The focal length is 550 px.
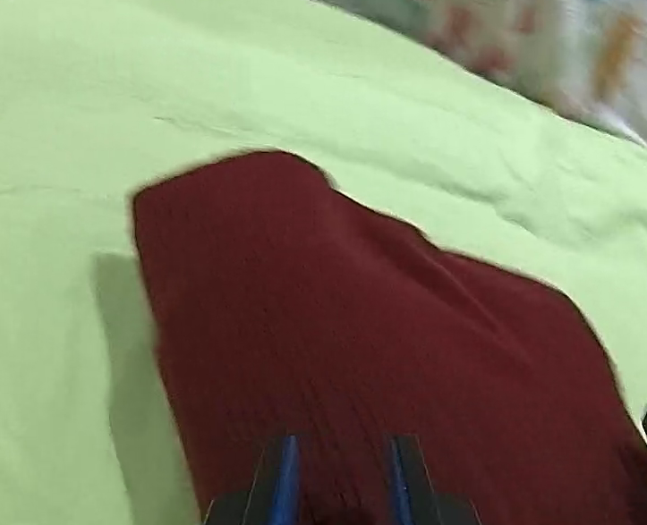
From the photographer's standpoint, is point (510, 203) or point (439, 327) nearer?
point (439, 327)

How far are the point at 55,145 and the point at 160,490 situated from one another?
206mm

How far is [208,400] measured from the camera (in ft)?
0.543

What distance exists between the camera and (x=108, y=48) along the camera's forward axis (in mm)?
357

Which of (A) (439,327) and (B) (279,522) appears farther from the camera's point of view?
(A) (439,327)

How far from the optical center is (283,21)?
1.510 ft

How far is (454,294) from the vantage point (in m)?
0.238

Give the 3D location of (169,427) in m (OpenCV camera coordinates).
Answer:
(-0.061, 0.064, 0.206)

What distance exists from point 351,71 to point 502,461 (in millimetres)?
374

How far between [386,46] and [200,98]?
22.3cm

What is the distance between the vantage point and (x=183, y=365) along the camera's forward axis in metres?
0.178

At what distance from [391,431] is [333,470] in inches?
0.83

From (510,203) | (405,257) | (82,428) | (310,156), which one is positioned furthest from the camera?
(510,203)

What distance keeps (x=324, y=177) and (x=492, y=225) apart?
0.199 m

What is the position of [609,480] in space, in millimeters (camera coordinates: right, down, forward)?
(118, 88, 195)

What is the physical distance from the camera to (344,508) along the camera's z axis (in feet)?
0.439

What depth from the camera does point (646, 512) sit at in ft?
0.654

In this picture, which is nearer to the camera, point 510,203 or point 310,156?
point 310,156

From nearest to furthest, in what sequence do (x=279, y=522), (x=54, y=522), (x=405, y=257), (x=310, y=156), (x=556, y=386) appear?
(x=279, y=522) → (x=54, y=522) → (x=556, y=386) → (x=405, y=257) → (x=310, y=156)

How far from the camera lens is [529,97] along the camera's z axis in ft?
1.933

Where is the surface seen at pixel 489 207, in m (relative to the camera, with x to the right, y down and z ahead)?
(0.131, -0.045, 0.429)

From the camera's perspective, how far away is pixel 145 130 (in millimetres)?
323

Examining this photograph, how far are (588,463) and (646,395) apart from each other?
0.202 meters
